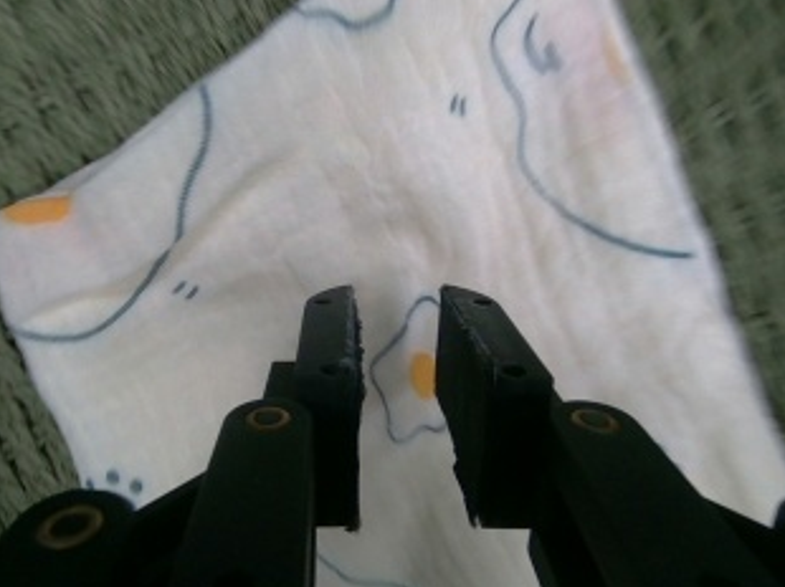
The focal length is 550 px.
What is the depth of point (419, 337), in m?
0.112
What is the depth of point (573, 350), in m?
0.122
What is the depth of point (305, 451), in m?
0.065
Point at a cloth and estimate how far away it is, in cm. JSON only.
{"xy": [421, 148], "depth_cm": 11.4}
